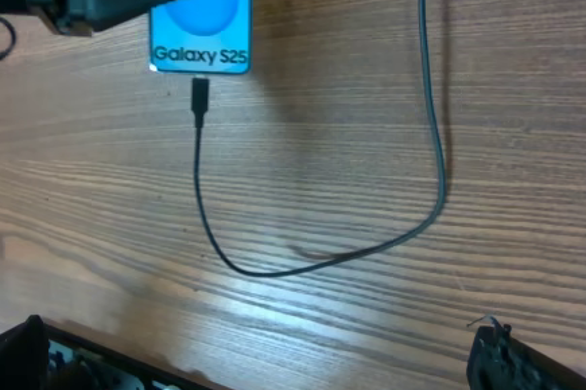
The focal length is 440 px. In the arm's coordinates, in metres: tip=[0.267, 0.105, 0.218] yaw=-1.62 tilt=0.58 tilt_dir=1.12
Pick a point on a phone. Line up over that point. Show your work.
Phone: pixel (200, 24)
Where the gripper would land: (440, 177)
Gap right in the picture ≈ -0.150 m
Gap up in the picture ≈ 0.098 m
Picture right, in the arm's axes = (cos(yaw), sin(yaw)) = (cos(-1.62), sin(-1.62)) = (-0.049, -0.999)
Picture up, in the arm's axes = (-sin(yaw), cos(yaw)) = (0.999, -0.049)
Move = gap right × picture right + gap up × picture up = -0.150 × (-0.049, -0.999) + 0.098 × (0.999, -0.049) = (0.105, 0.145) m
Target = tip + move = (0.267, 0.105) + (0.105, 0.145) = (0.372, 0.250) m
Distance to move = √(0.105² + 0.145²) = 0.179 m
Lined up before the move (within 0.02 m)? 0.179 ≥ 0.02, so no
